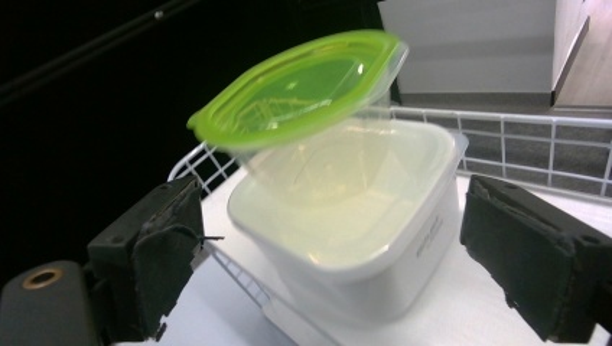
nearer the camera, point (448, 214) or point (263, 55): point (448, 214)
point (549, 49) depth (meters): 1.31
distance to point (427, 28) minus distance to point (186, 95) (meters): 0.44
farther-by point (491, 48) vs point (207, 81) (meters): 0.29
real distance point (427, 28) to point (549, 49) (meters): 0.52
